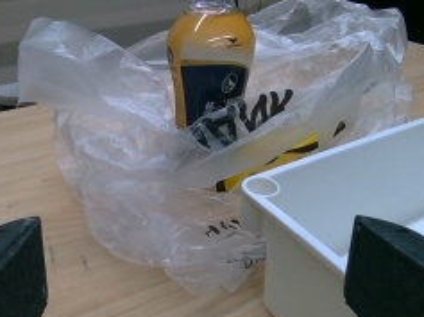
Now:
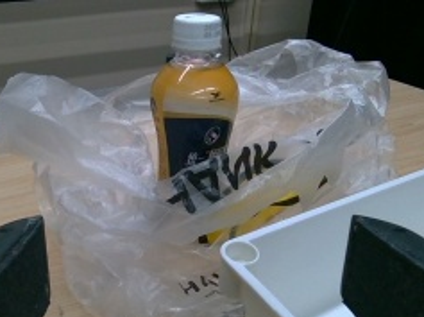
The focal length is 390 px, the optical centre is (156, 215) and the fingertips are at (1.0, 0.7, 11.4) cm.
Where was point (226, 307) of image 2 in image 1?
[246, 247]
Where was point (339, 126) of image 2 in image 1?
[356, 68]
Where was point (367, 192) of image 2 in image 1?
[385, 133]
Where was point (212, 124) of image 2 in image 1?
[228, 71]
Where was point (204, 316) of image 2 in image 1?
[225, 256]
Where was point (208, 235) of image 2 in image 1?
[226, 181]
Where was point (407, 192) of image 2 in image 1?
out of view
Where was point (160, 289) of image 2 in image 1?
[182, 230]
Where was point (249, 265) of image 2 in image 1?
[271, 198]
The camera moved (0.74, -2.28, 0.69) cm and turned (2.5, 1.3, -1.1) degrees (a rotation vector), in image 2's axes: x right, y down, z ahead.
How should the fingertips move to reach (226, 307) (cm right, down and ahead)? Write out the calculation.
Same point in image 1: (246, 247)
Lens distortion: small
With the camera's turn undone = (246, 247) rotated by (-2.5, -1.3, 1.1) degrees = (236, 266)
Parallax in y = 266 - 307 = -41 px
Pixels from centre = 266 - 215 = 51 px
Depth = (focal length * move down - pixels from centre * move ahead) / parallax = (390 * (-2.28) - 51 * 0.69) / (-41) = (-889.2 - 35.19) / (-41) = -924.39 / (-41) = 22.5 cm
Right of the camera = (x - centre x) * depth / focal length = (226 - 156) * 22.5 / 390 = 4.0 cm
Down from the camera = (y - centre y) * depth / focal length = (307 - 215) * 22.5 / 390 = 5.3 cm
Offset = (right, down, depth) - fingertips = (4.0, 5.3, 22.5) - (1.0, 0.7, 11.4) = (3.0, 4.6, 11.1) cm
Would closing now pinch that exact spot? no
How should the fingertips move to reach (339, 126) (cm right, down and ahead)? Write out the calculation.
Same point in image 1: (356, 68)
Lens distortion: small
With the camera's turn undone = (356, 68) rotated by (-2.5, -1.3, 1.1) degrees = (345, 92)
Parallax in y = 92 - 126 = -34 px
Pixels from centre = 92 - 215 = -123 px
Depth = (focal length * move down - pixels from centre * move ahead) / parallax = (390 * (-2.28) - (-123) * 0.69) / (-34) = (-889.2 - (-84.87)) / (-34) = -804.33 / (-34) = 23.7 cm
Right of the camera = (x - centre x) * depth / focal length = (339 - 156) * 23.7 / 390 = 11.1 cm
Down from the camera = (y - centre y) * depth / focal length = (126 - 215) * 23.7 / 390 = -5.4 cm
Offset = (right, down, depth) - fingertips = (11.1, -5.4, 23.7) - (1.0, 0.7, 11.4) = (10.1, -6.1, 12.3) cm
Would closing now pinch that exact spot? no
